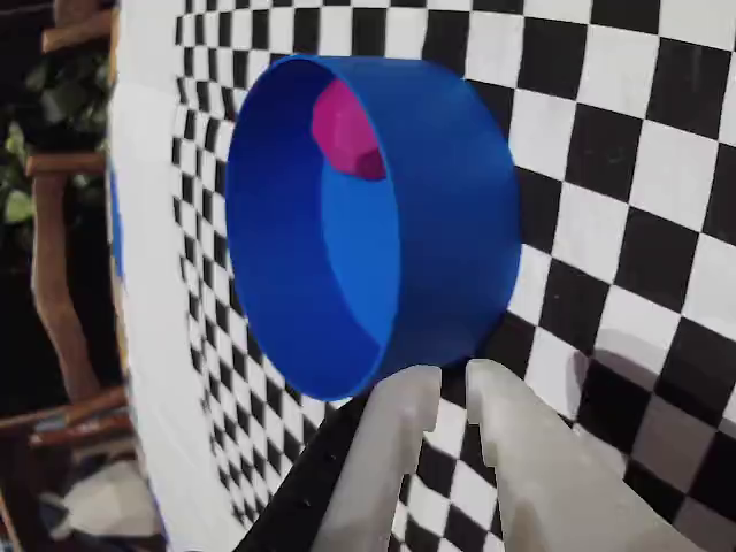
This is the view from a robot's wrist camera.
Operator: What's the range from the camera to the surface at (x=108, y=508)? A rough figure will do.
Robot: The camera is 124 cm from the surface at (x=108, y=508).
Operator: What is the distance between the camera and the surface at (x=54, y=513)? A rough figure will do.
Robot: Roughly 120 cm.
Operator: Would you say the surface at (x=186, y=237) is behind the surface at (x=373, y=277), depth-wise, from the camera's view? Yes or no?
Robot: Yes.
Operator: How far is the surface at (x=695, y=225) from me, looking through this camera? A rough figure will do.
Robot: It's roughly 12 cm from the lens.
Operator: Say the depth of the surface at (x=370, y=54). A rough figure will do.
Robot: It's roughly 20 cm from the lens.
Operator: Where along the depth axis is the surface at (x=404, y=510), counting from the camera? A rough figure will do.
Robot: About 24 cm from the camera.
